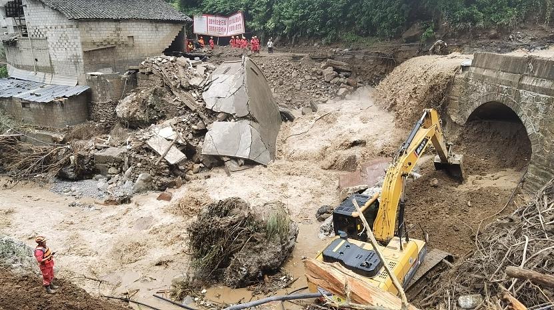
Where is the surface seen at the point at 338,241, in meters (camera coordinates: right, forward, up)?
(1.01, 6.49, -1.42)

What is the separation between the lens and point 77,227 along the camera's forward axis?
36.3 ft

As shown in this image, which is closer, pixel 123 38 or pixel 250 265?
pixel 250 265

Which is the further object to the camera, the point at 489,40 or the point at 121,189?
the point at 489,40

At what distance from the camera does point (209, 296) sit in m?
7.64

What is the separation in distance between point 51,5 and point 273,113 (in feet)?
39.2

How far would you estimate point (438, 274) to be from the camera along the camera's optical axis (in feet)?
22.3

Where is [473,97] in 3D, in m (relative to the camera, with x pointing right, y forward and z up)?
(5.82, 11.64, 1.72)

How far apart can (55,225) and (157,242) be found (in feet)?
11.5

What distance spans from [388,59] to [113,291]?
1697 cm

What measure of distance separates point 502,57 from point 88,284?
1157 centimetres

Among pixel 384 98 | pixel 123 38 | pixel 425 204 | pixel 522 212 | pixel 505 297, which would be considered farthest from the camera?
pixel 123 38

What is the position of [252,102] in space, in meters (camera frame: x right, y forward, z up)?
(-0.97, 15.46, 2.08)

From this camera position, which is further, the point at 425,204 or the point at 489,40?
the point at 489,40

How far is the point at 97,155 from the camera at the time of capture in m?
14.5

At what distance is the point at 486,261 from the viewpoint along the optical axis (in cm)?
570

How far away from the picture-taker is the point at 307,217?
10.8 metres

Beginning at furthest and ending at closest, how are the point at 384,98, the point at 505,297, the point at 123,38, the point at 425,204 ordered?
the point at 123,38 > the point at 384,98 > the point at 425,204 > the point at 505,297

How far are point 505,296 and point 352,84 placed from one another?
1712cm

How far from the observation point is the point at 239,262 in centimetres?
778

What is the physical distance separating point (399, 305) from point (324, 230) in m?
5.95

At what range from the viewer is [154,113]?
15.8 m

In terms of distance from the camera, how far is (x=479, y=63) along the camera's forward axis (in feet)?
37.4
